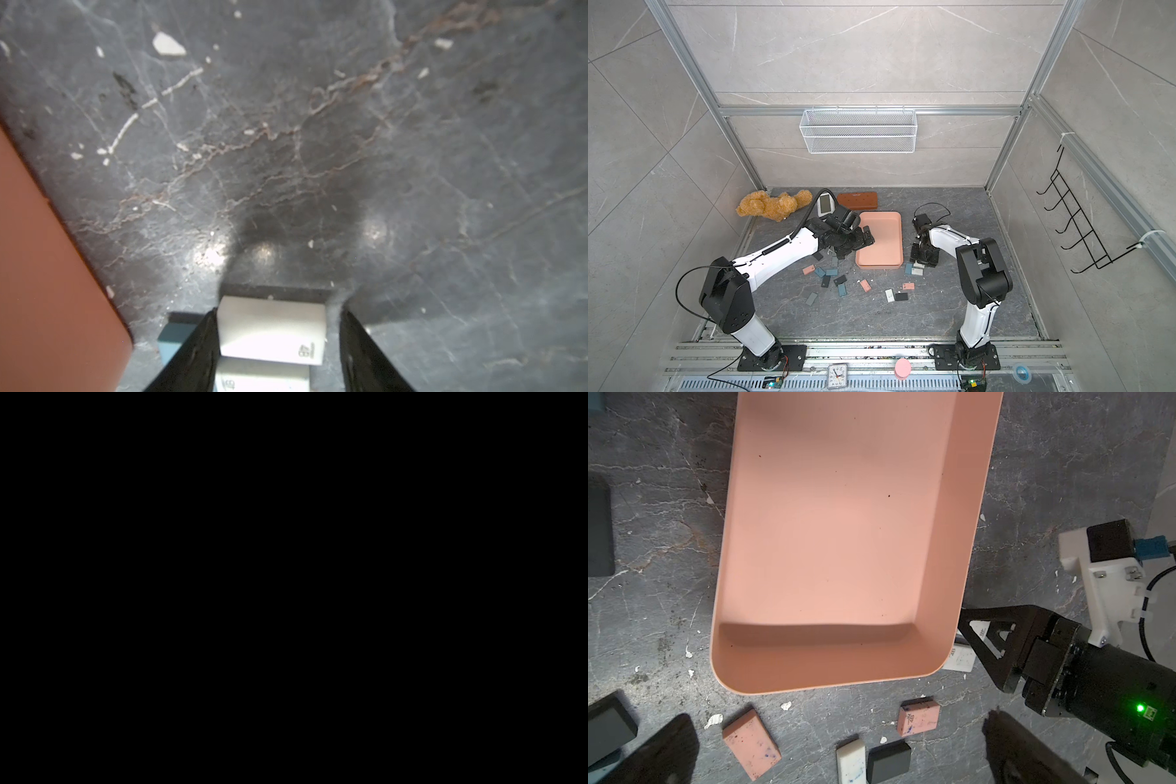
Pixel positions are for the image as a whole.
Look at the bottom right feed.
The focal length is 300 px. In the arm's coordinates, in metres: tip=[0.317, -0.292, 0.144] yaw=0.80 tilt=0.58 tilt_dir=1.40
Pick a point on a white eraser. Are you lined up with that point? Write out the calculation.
White eraser: at (960, 658)
Spot straight below the gripper: (755, 618)
Gap right in the picture: about 0.198 m
Gap up in the picture: about -0.068 m
Picture right, in the arm's axes = (cos(yaw), sin(yaw)) = (cos(0.80), sin(0.80)) = (0.697, 0.717)
Picture up, in the arm's axes = (-sin(yaw), cos(yaw)) = (-0.717, 0.697)
Move = gap right * picture right + gap up * picture up = 0.198 * (0.697, 0.717) + (-0.068) * (-0.717, 0.697) = (0.187, 0.095) m
New position = tip + move = (0.317, -0.292) + (0.187, 0.095) = (0.504, -0.197) m
Length of the move = sqrt(0.187^2 + 0.095^2) = 0.210 m
Lined up (within 0.02 m)? 0.210 >= 0.02, so no
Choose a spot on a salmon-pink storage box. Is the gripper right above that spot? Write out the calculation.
Salmon-pink storage box: at (854, 495)
Spot straight below the gripper: (755, 618)
Gap right in the picture: about 0.074 m
Gap up in the picture: about 0.079 m
Picture right, in the arm's axes = (cos(yaw), sin(yaw)) = (cos(0.80), sin(0.80)) = (0.697, 0.717)
Picture up, in the arm's axes = (-sin(yaw), cos(yaw)) = (-0.717, 0.697)
Move = gap right * picture right + gap up * picture up = 0.074 * (0.697, 0.717) + 0.079 * (-0.717, 0.697) = (-0.005, 0.108) m
New position = tip + move = (0.317, -0.292) + (-0.005, 0.108) = (0.312, -0.184) m
Length of the move = sqrt((-0.005)^2 + 0.108^2) = 0.108 m
Lined up (within 0.02 m)? 0.108 >= 0.02, so no
